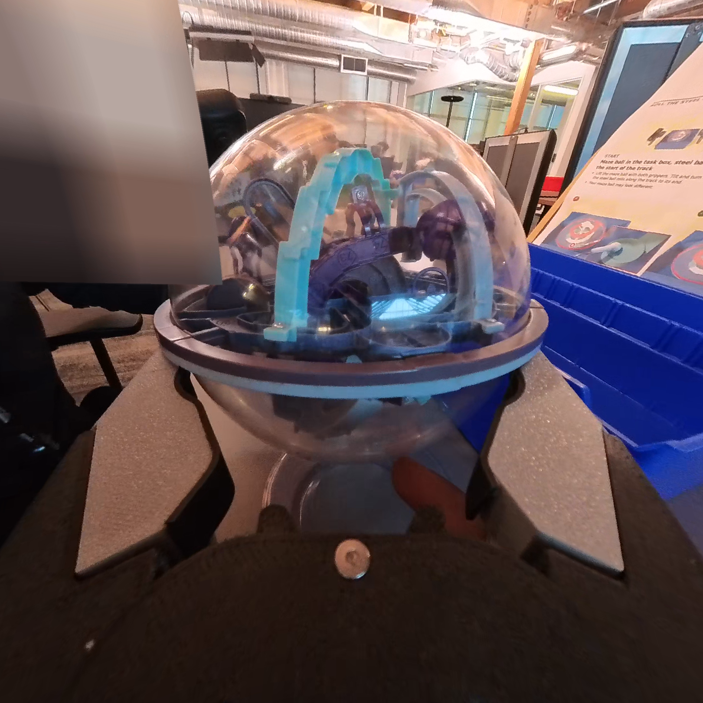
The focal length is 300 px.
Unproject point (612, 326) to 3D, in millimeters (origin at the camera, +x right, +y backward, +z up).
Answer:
(259, -297, 24)

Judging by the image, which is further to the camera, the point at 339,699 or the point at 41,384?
the point at 41,384

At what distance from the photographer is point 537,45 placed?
4.842 m

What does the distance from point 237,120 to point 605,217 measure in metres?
0.409

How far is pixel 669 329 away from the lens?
25.7 centimetres

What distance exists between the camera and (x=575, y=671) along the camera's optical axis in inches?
1.52

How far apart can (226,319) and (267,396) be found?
2.7 centimetres

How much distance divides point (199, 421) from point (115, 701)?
51 mm

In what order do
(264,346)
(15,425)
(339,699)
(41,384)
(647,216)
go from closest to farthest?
(339,699), (264,346), (15,425), (41,384), (647,216)

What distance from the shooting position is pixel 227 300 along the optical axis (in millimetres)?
93

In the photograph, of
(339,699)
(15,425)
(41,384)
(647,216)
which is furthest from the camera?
(647,216)

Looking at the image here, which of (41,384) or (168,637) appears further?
(41,384)

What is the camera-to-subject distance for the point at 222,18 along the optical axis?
4.885 metres

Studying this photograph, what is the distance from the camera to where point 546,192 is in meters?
2.647

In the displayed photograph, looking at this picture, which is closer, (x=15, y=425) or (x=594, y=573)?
(x=594, y=573)

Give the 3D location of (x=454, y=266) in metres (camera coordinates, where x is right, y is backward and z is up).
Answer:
(0.032, -0.093, 0.026)

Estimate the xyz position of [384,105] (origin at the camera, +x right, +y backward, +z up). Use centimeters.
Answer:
(1.2, -11.0, 8.9)

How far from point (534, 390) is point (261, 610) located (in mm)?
89

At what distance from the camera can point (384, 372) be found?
7.3cm

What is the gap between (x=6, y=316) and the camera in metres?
0.257

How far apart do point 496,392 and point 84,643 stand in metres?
0.190

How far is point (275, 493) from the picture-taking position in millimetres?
190

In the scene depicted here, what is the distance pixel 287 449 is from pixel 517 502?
0.245 ft
